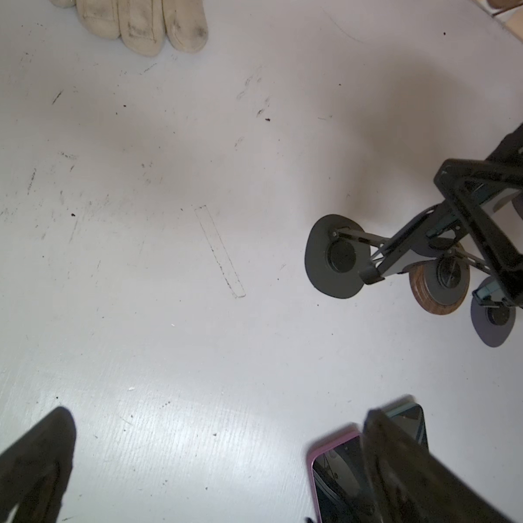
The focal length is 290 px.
Prompt: By how much, and which way, is the white work glove off to the side of the gripper (centimeters)?
Response: 6.6 cm to the left.

Prompt: How should the jaws travel relative to themselves to get to the phone (centimeters)?
Response: 12.8 cm to the right, 24.6 cm down, 10.2 cm forward.

Prompt: How much higher or lower than the tool line is the white work glove, as seen by the wrist camera (centimeters)?
Response: 14.4 cm up.

Prompt: Going 50 cm along the direction the fingers point: short of the white work glove still? Answer yes or no.
Response: No.

